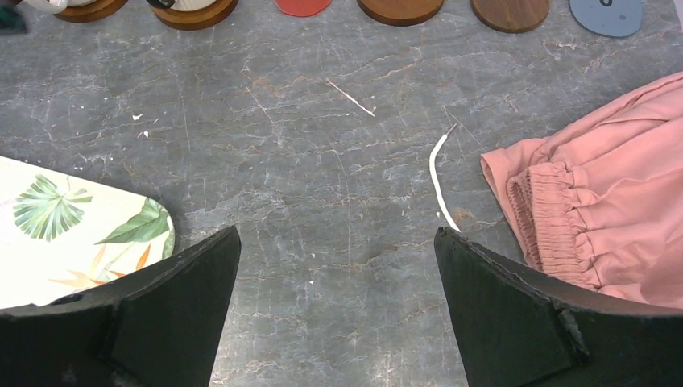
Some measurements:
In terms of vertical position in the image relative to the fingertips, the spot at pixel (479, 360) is further down.
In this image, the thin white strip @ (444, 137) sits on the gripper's right.
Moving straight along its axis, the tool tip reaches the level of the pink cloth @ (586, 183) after 113 millimeters.
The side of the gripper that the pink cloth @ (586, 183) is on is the right.
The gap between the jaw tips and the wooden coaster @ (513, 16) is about 391 millimeters.
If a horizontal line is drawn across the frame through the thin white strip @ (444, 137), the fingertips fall below it.
